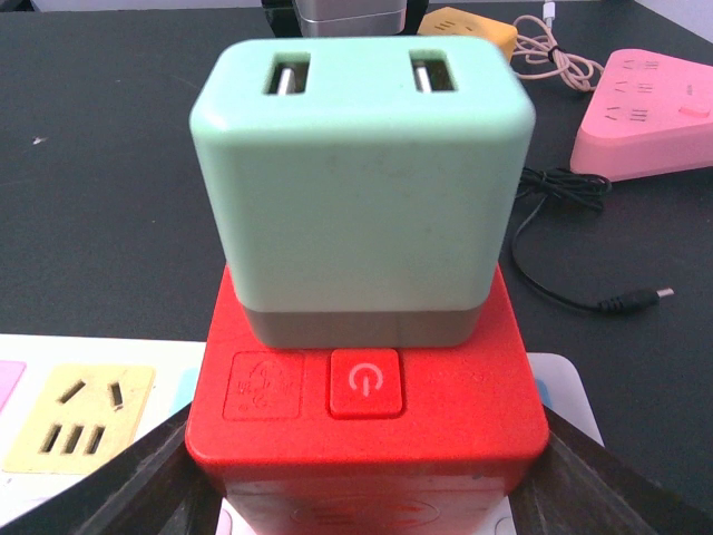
**Question:** For a person facing the camera, which one is on their left, the mint-green two-port USB charger or the pink power strip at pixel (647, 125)?
**Answer:** The pink power strip

**Question:** Pushing a blind up over this picture from the bottom, which disappears first: the pink power strip or the red cube-shaped plastic adapter?
**Answer:** The red cube-shaped plastic adapter

**Question:** To set a cup at the far right of the pair in the image, next to which object should it go, the yellow plug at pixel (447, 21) or the red cube-shaped plastic adapter?
**Answer:** The yellow plug

**Question:** Seen from the camera, does reaching the red cube-shaped plastic adapter from its left put the hand between the yellow plug and the red cube-shaped plastic adapter?
**Answer:** No

**Question:** Would `dist(the yellow plug) < dist(the red cube-shaped plastic adapter)` evaluate to true, with dist measured from the camera?
**Answer:** No

**Question:** If the pink power strip is to end up where the mint-green two-port USB charger is now, must it go left or right in the camera view?
**Answer:** Left

